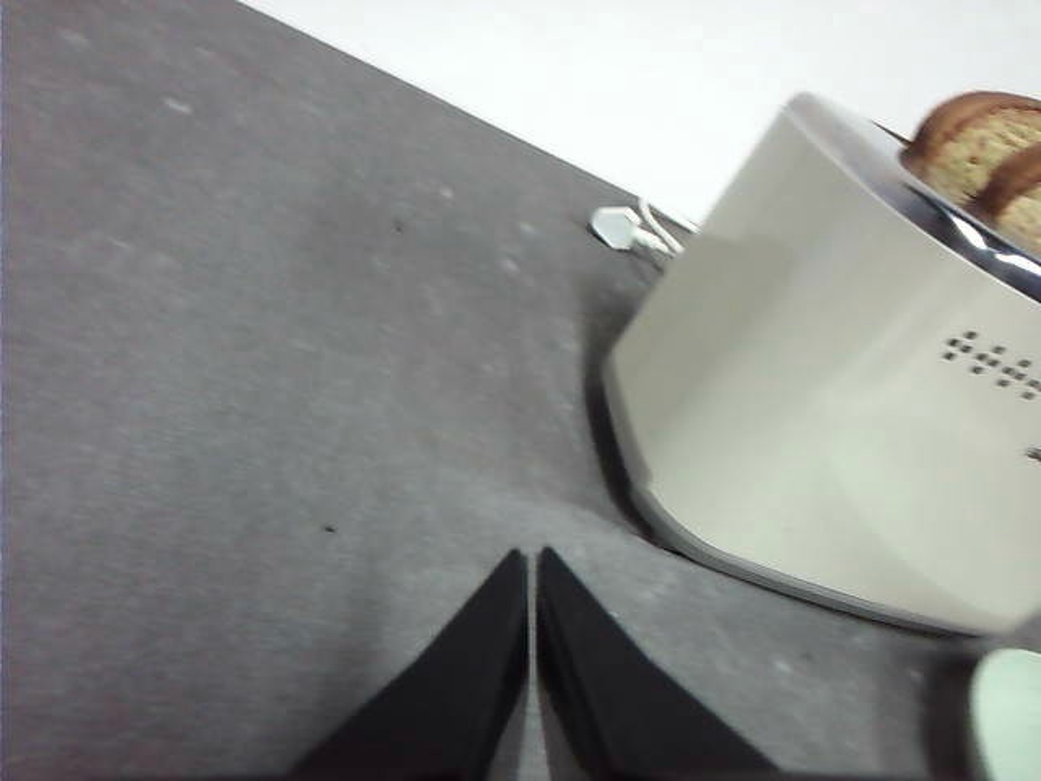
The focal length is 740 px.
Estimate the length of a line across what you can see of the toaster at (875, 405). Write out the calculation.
True size: about 17.4 cm
Endpoints: (755, 581), (994, 232)
Size in pixels = sqrt((994 - 755)^2 + (581 - 232)^2) = 423 px
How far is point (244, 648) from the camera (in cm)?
21.6
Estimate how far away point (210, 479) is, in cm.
25.4
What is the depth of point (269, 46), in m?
0.586
